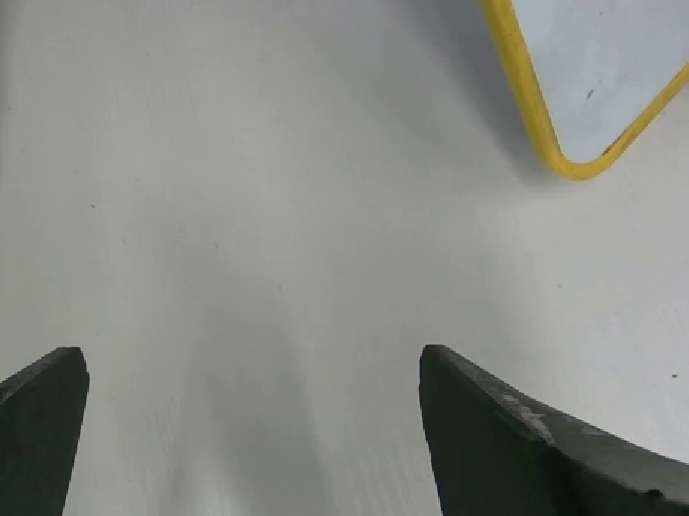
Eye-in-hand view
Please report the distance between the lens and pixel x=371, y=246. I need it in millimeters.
242 millimetres

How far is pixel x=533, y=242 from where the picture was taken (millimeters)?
245 millimetres

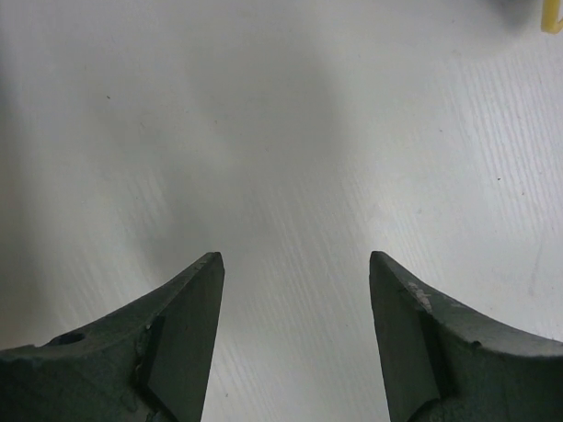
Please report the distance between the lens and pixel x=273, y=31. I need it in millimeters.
207 millimetres

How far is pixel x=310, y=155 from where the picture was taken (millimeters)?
215 millimetres

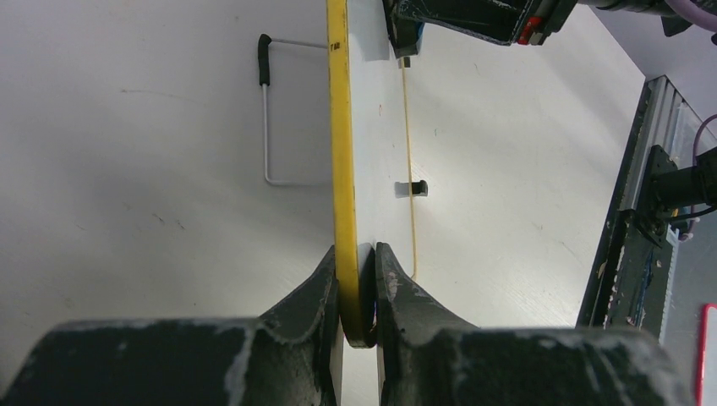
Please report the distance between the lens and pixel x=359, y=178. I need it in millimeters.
121 millimetres

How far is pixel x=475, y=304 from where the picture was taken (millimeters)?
411 millimetres

